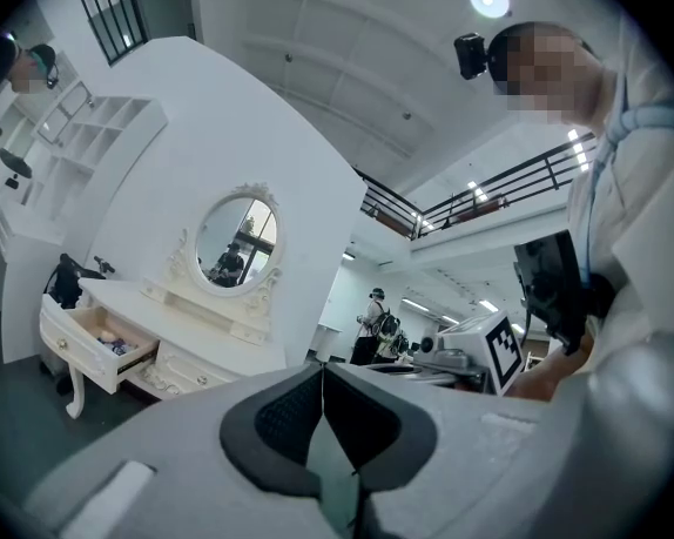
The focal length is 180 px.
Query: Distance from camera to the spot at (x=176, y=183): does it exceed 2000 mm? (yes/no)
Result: No.
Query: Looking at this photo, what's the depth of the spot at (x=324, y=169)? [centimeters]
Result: 120.0
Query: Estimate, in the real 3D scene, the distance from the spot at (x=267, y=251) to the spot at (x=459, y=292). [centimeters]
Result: 464.6
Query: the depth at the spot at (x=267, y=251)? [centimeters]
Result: 100.3
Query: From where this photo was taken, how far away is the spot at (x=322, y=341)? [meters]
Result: 3.600
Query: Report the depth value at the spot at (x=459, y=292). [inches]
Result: 156.7
